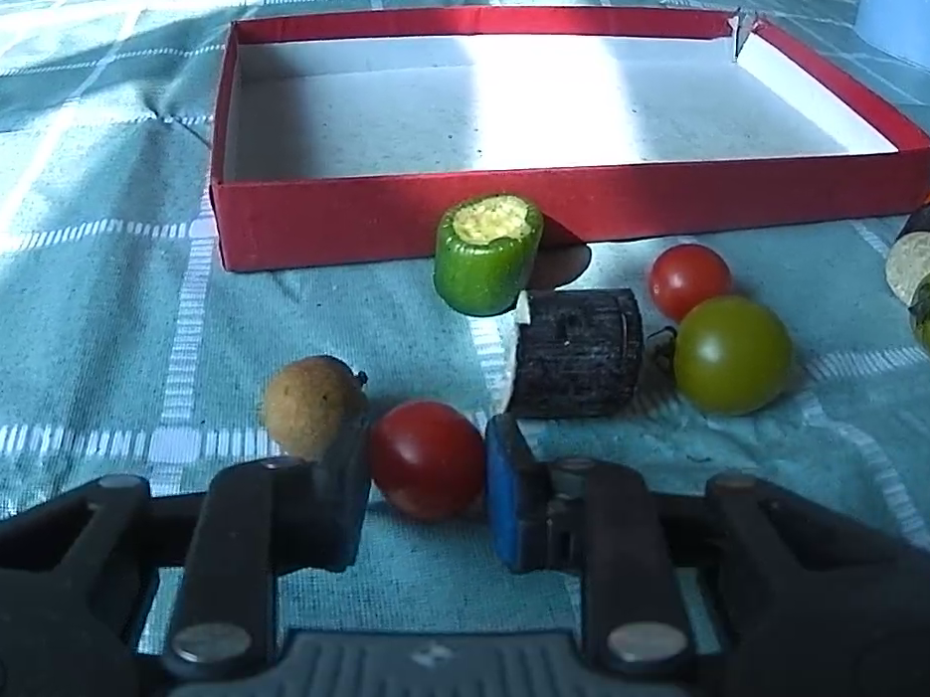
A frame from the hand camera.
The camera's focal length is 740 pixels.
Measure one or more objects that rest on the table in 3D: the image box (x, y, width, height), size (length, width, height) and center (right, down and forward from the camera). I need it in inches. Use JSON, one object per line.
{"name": "black cylindrical chunk", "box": [504, 289, 140, 130], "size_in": [1.3, 0.8, 1.2], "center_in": [1.1, 0.2, 7.6]}

